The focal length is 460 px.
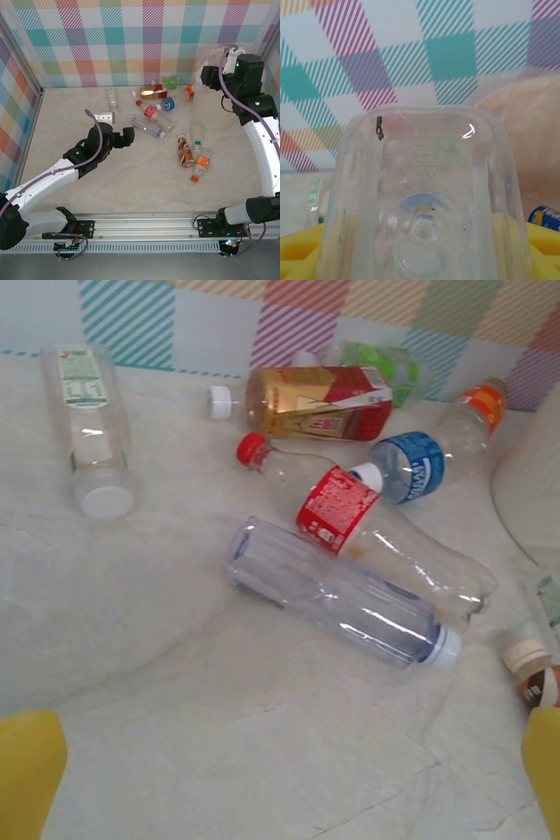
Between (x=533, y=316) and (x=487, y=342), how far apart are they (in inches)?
2.26

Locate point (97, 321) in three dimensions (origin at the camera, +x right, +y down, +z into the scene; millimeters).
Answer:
(-182, -238, 458)

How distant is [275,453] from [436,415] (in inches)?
11.02

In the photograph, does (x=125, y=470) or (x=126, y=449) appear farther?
(x=126, y=449)

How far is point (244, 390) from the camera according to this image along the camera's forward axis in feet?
1.568

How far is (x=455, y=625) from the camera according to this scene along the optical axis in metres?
0.349

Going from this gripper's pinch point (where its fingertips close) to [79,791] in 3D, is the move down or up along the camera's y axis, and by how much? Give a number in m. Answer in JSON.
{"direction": "down", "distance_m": 0.095}

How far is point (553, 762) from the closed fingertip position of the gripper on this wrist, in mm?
49

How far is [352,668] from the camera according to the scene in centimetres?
34.4

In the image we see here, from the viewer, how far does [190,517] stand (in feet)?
1.274

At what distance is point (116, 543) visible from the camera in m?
0.356

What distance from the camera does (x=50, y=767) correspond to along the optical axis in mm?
89

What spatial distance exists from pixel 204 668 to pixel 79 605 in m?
0.099

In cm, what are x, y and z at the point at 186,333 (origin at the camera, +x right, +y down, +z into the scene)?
(-9.9, -23.9, 48.3)

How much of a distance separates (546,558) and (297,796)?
0.338 m

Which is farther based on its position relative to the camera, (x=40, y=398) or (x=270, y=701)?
(x=40, y=398)

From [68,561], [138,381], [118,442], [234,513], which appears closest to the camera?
[68,561]

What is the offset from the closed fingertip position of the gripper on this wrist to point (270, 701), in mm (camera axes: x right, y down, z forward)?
(-9, 62, 222)

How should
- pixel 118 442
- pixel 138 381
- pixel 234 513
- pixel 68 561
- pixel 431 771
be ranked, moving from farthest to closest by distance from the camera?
pixel 138 381, pixel 234 513, pixel 118 442, pixel 68 561, pixel 431 771

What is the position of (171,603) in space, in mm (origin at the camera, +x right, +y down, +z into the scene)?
(-80, 32, 339)

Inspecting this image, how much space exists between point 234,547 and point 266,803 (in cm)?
16.9

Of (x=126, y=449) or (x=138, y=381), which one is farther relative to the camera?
(x=138, y=381)

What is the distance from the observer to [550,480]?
42.0 cm

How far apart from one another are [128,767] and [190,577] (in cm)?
13.9

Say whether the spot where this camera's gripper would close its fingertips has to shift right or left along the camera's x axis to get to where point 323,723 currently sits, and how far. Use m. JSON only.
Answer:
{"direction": "right", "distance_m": 0.027}

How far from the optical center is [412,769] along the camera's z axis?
31.1 centimetres

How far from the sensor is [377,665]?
35.1 cm
